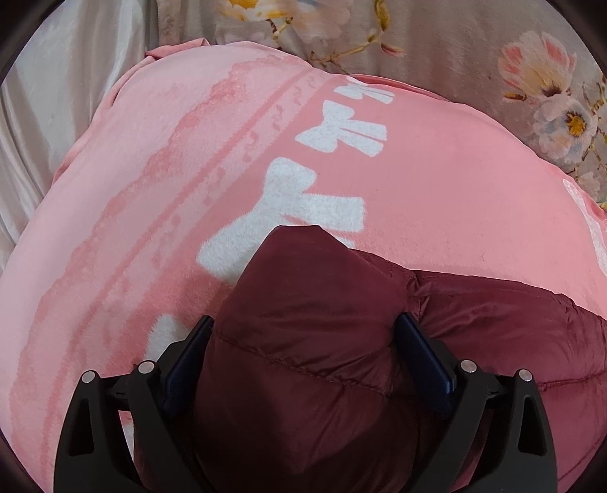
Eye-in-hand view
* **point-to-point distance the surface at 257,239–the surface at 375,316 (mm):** 85
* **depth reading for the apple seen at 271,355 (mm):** not in this picture
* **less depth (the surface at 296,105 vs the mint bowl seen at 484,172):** not visible
